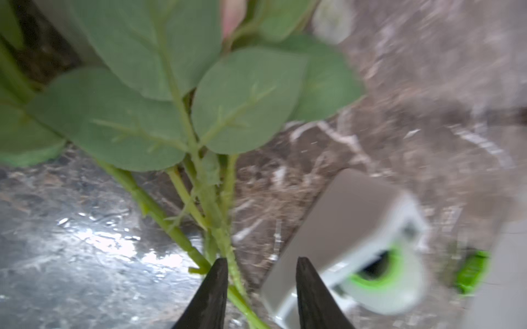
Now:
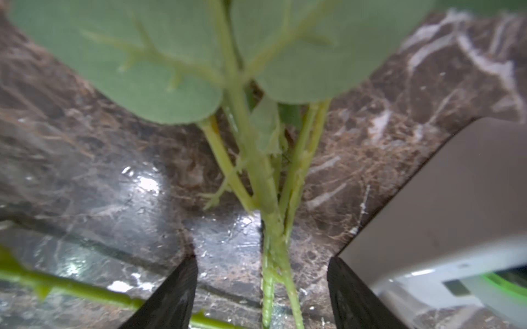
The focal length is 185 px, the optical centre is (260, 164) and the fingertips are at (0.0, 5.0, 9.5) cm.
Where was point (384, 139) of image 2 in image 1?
[284, 185]
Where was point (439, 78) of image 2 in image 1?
[312, 145]
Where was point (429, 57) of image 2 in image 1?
[303, 133]
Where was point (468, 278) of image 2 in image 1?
[343, 281]
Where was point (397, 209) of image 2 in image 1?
[306, 234]
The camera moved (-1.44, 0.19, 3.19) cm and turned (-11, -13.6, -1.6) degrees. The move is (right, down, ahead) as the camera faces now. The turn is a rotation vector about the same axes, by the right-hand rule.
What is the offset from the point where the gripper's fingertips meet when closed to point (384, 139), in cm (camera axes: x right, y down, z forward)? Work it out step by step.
Match in image 1: (284, 185)
Lens distortion: small
With the camera's turn undone = (284, 185) rotated by (11, 13.6, 1.6) degrees = (331, 151)
Shift in x = 331 − 384 = -53 px
Pixels from centre = 331 − 260 = 71 px
Depth = (focal length × move right − pixels from centre × move ahead) ÷ shift = (185 × (-1.44) − 71 × 3.19) ÷ (-53) = (-266.4 − 226.49) ÷ (-53) = -492.89 ÷ (-53) = 9.3 cm
Right of the camera = (x − centre x) × depth ÷ focal length = (384 − 260) × 9.3 ÷ 185 = 6.2 cm
Down from the camera = (y − centre y) × depth ÷ focal length = (139 − 164) × 9.3 ÷ 185 = -1.3 cm
Offset = (right, down, depth) − fingertips = (6.2, -1.3, 9.3) − (0.0, 5.0, 9.5) = (6.2, -6.3, -0.2) cm
Would closing now pinch that exact spot? no
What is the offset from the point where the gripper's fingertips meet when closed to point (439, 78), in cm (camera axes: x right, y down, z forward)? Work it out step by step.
Match in image 1: (312, 145)
Lens distortion: small
With the camera's turn undone = (312, 145) rotated by (11, 13.6, 1.6) degrees = (369, 106)
Shift in x = 369 − 439 = -70 px
Pixels from centre = 369 − 260 = 109 px
Depth = (focal length × move right − pixels from centre × move ahead) ÷ shift = (185 × (-1.44) − 109 × 3.19) ÷ (-70) = (-266.4 − 347.71) ÷ (-70) = -614.11 ÷ (-70) = 8.8 cm
Right of the camera ≈ 8.5 cm
Down from the camera ≈ -3.8 cm
Offset = (right, down, depth) − fingertips = (8.5, -3.8, 8.8) − (0.0, 5.0, 9.5) = (8.5, -8.8, -0.7) cm
Would closing now pinch that exact spot? no
